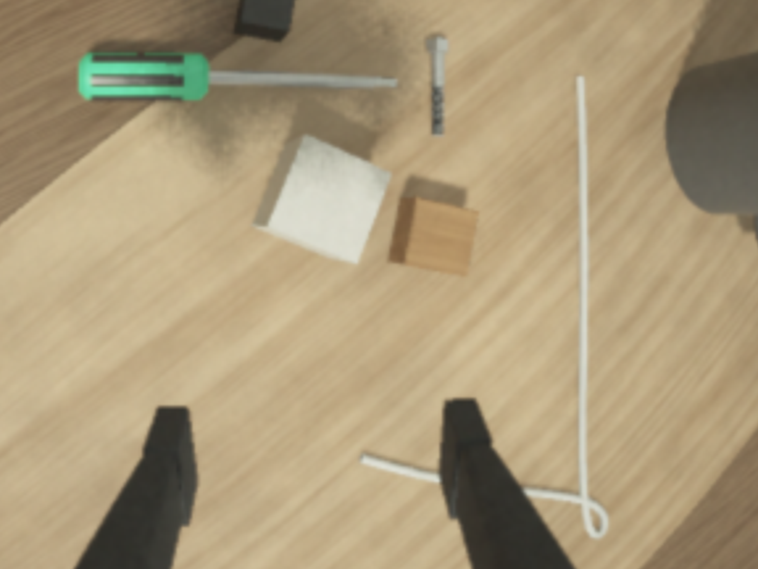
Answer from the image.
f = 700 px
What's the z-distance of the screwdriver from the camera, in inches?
The distance between the lens and the screwdriver is 10.6 inches.
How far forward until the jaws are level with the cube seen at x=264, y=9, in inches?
In the pointing direction, the distance still to close between the jaws and the cube seen at x=264, y=9 is 6.5 inches.
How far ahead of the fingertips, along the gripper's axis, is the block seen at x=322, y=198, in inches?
Projected onto the approach axis, the distance from the fingertips to the block seen at x=322, y=198 comes to 5.2 inches.
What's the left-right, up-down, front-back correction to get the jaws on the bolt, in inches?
Expressed in the hand's own frame, the displacement to the bolt is 2.2 inches right, 2.1 inches up and 7.4 inches forward.
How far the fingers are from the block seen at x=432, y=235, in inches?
Measured at the fingertips, my distance to the block seen at x=432, y=235 is 6.3 inches.
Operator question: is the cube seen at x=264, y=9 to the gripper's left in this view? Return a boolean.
true
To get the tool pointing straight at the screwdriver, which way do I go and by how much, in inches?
Centering the claw on the screwdriver means moving it 1.8 inches left and 2.3 inches up.
